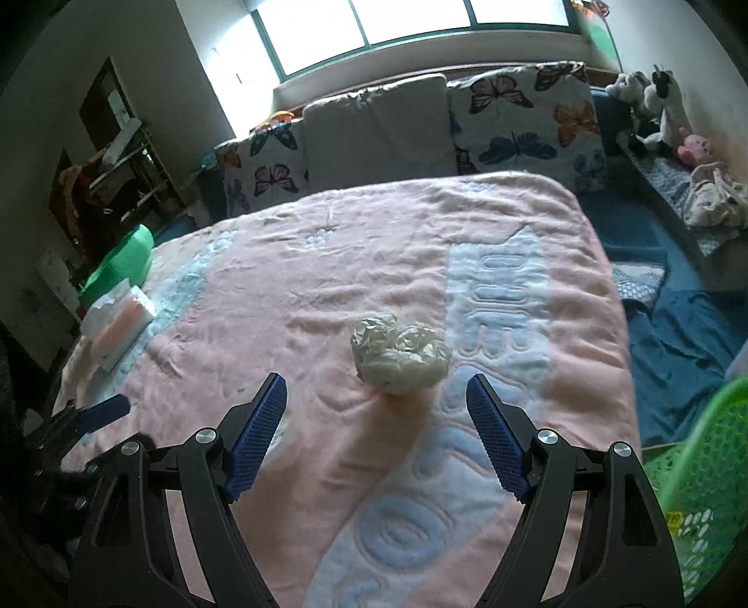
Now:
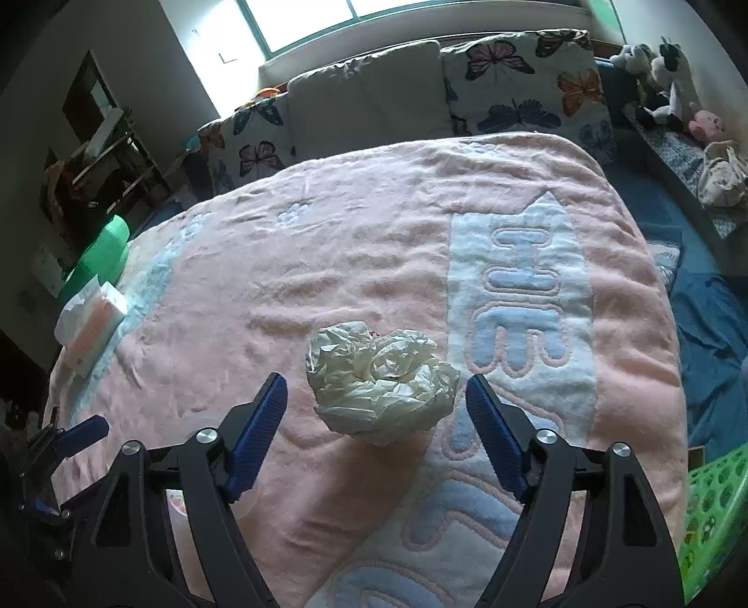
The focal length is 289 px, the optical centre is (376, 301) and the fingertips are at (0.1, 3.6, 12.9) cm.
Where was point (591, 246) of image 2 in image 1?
[556, 268]
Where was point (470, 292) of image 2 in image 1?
[461, 301]
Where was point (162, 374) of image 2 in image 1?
[205, 365]
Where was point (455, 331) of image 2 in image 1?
[450, 328]
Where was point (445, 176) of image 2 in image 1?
[446, 212]
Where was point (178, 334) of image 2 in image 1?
[220, 332]
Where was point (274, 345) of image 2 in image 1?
[312, 339]
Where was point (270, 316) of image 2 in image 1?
[309, 317]
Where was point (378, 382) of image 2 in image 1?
[400, 351]
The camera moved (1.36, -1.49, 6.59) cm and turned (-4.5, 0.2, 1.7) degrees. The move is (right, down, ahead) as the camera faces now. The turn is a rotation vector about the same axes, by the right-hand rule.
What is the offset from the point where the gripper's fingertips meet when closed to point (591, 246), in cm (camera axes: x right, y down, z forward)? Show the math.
In image 1: (556, 268)
Lens distortion: too large to triangulate
Depth ≈ 15.2 cm
Right of the camera ≈ 14.5 cm
Down from the camera ≈ -3.7 cm
Offset = (right, down, depth) - fingertips = (14.5, -3.7, 15.2) - (0.1, 3.6, 12.9) = (14.4, -7.3, 2.3) cm
Is that point where the fingertips would close? no
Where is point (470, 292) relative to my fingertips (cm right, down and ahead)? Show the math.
In image 1: (461, 301)
Lens distortion: small
Corrected for the turn = (461, 301) rotated by (4.5, -0.2, -1.7) degrees = (460, 276)
Shift in y = 276 - 292 = -16 px
Pixels from centre = 276 - 301 = -25 px
Depth = (focal length · move down - pixels from centre · move ahead) / shift = (289 · (-1.49) - (-25) · 6.59) / (-16) = (-430.61 - (-164.75)) / (-16) = -265.86 / (-16) = 16.6 cm
Right of the camera ≈ 5.6 cm
Down from the camera ≈ -0.6 cm
Offset = (right, down, depth) - fingertips = (5.6, -0.6, 16.6) - (0.1, 3.6, 12.9) = (5.5, -4.2, 3.7) cm
Is that point where the fingertips would close? no
